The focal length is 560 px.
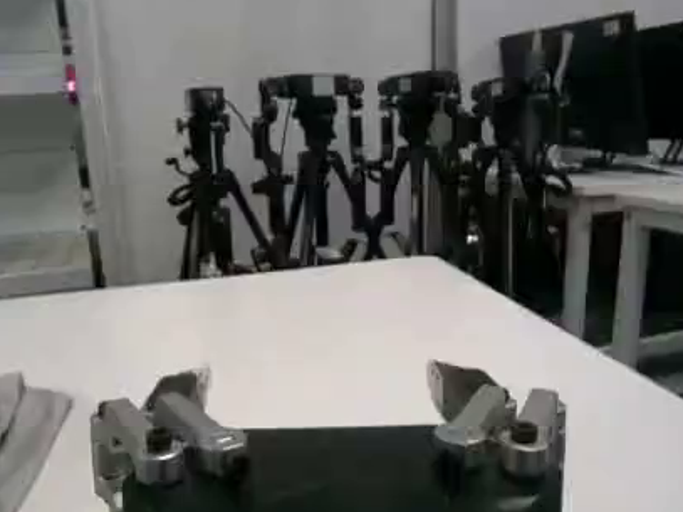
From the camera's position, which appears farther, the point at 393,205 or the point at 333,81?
the point at 393,205

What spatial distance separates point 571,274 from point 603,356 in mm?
1060

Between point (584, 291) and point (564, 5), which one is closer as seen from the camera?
point (584, 291)

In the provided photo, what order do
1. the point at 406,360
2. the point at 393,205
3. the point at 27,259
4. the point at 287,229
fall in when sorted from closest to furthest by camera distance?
the point at 406,360 → the point at 27,259 → the point at 287,229 → the point at 393,205

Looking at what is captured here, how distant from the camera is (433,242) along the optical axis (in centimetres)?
140.2

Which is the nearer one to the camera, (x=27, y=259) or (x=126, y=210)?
(x=27, y=259)

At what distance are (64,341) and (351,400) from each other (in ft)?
1.02

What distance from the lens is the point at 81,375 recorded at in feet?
1.54

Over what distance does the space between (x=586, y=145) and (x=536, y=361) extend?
1.32 meters

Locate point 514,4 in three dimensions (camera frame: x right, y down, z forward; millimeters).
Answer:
(574, -839, 1889)

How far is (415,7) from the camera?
1798 millimetres

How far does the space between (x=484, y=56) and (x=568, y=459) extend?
178.0 centimetres

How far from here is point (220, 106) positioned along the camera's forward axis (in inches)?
43.28

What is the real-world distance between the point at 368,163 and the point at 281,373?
1.07 metres

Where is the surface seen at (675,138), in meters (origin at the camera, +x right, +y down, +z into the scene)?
(0.963, -0.339, 1.654)

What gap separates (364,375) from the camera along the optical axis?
17.92 inches

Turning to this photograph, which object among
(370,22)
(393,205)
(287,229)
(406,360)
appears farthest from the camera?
(370,22)

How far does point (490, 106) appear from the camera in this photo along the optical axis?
146.6cm

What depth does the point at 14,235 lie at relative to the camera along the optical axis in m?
1.30

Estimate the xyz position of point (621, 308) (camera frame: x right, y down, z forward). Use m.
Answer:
(0.634, 0.118, 1.291)

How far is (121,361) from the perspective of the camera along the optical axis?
493 millimetres

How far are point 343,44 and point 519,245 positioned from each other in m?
0.83

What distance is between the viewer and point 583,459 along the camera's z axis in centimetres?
34.0
